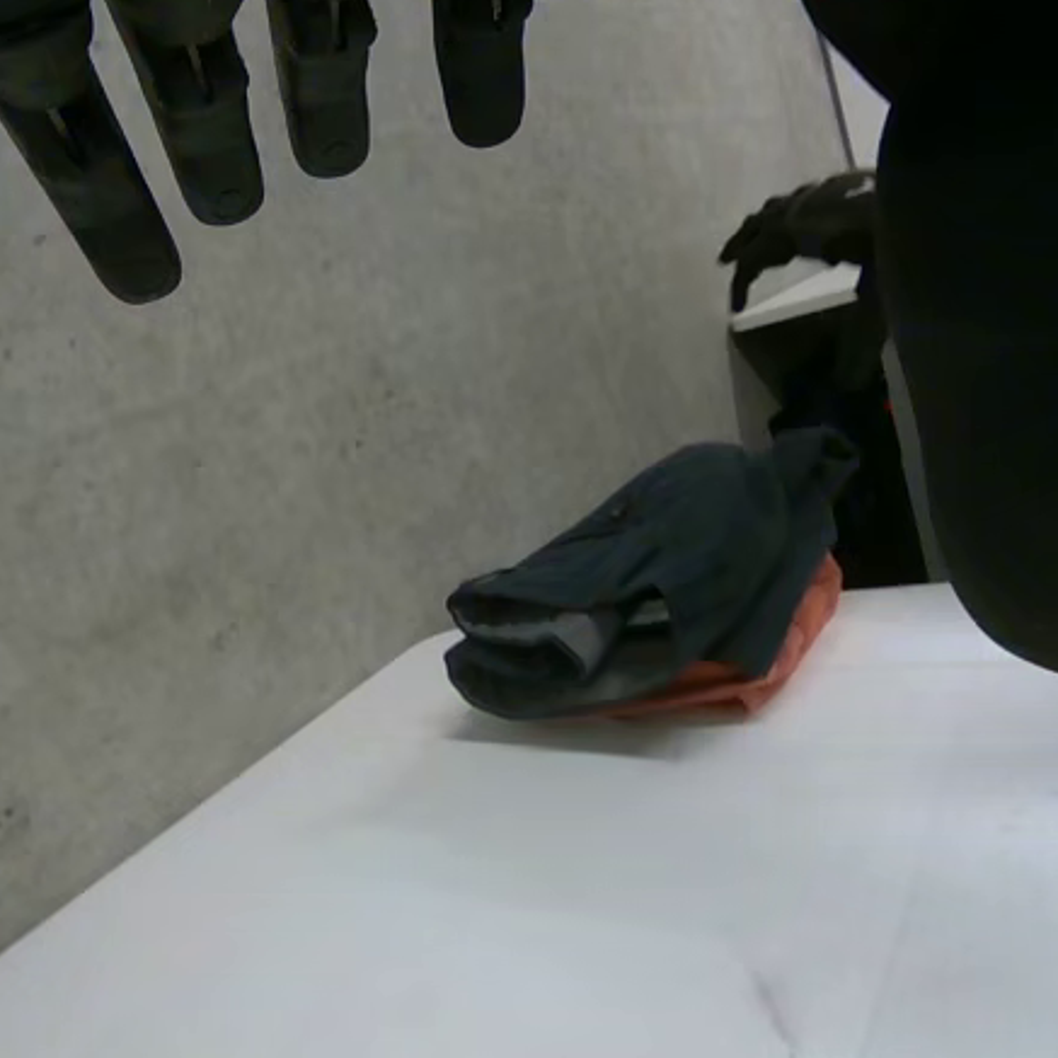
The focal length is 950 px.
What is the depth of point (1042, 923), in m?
0.363
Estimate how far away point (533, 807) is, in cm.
57.0
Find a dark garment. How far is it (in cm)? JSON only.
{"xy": [691, 567], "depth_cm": 54.8}
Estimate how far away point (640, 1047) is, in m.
0.369
